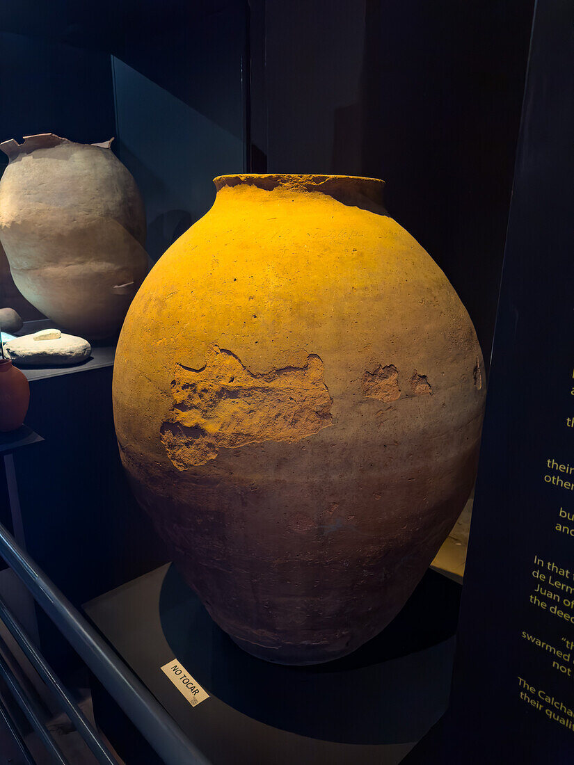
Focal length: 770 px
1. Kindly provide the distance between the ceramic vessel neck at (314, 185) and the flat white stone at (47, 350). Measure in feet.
3.2 ft
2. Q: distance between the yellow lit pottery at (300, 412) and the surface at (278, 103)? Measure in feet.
3.6 ft
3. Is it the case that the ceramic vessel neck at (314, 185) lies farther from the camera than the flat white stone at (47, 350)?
no
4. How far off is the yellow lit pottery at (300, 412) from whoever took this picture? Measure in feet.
3.7 ft
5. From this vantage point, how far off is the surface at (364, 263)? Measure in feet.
3.9 ft
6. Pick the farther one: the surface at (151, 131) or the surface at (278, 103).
the surface at (151, 131)
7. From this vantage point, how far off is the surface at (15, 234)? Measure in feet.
6.7 ft
